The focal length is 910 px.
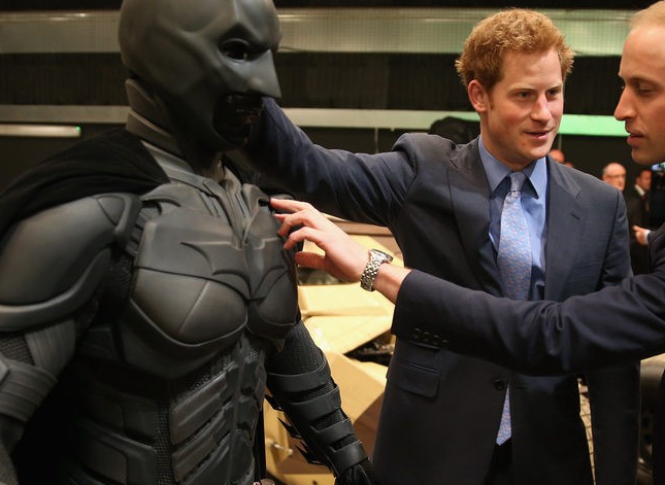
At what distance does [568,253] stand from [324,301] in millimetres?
2362

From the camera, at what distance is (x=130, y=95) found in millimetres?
1492

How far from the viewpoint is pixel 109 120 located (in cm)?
913

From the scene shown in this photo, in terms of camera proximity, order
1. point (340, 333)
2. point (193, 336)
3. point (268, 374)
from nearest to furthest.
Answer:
point (193, 336), point (268, 374), point (340, 333)

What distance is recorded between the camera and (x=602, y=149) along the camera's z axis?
8.62m

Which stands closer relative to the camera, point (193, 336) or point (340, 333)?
point (193, 336)

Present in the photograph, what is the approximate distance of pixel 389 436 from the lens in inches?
77.2

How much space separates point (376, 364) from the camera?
3.80 meters

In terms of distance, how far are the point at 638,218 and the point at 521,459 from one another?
17.6ft

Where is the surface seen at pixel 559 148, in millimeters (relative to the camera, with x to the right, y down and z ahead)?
(2217, -917, 8774)

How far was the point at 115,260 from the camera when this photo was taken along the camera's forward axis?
4.43ft

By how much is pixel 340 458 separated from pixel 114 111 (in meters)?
7.86

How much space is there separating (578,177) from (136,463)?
1.12m

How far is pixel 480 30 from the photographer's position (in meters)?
1.89

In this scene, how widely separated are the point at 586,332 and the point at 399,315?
35cm

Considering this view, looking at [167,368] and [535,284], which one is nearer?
[167,368]

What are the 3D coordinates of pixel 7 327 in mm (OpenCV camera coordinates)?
(-432, 114, 1236)

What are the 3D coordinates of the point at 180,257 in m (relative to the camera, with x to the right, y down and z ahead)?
(-0.22, 0.02, 1.36)

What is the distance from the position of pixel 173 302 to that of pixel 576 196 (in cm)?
96

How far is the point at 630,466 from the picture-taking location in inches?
75.4

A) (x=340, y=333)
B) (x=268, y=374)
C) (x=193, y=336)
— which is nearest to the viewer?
(x=193, y=336)

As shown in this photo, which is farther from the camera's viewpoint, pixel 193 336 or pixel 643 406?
pixel 643 406

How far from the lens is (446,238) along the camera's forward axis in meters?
1.93
